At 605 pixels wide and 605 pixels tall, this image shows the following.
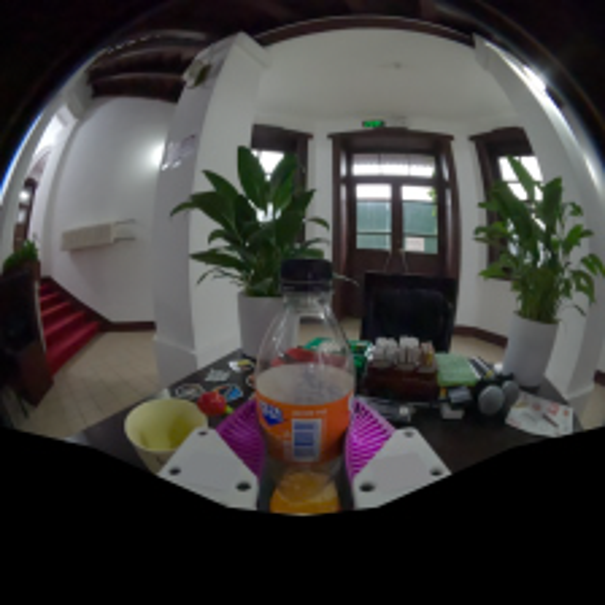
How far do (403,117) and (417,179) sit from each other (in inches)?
40.29

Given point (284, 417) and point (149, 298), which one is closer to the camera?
point (284, 417)

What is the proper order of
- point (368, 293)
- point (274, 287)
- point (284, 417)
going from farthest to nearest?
1. point (368, 293)
2. point (274, 287)
3. point (284, 417)

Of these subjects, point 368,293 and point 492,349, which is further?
point 492,349

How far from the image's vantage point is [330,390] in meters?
0.10

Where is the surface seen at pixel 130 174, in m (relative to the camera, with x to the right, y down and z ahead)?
(-2.317, -1.701, 2.122)

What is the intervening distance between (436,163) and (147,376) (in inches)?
176.92

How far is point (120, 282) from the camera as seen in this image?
95.77 inches

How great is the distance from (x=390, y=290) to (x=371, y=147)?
3139 mm

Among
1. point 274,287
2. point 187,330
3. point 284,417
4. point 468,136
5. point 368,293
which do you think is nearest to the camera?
point 284,417

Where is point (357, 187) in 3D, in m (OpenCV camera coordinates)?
(0.831, -1.751, 3.283)

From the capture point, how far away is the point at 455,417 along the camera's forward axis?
0.30 meters

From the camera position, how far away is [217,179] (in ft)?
1.77

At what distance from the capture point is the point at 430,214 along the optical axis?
2.98 m

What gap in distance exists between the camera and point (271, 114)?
2609mm

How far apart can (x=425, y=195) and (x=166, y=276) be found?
3.46 metres

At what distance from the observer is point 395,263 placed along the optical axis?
3.32 meters

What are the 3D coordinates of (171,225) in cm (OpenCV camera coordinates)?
(-74.2, -42.4, 112.3)

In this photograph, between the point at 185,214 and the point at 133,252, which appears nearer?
the point at 185,214

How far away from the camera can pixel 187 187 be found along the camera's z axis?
1.05m

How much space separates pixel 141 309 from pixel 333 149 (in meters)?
3.54

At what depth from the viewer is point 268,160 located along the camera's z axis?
3.08 m

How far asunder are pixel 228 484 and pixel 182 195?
135.3cm
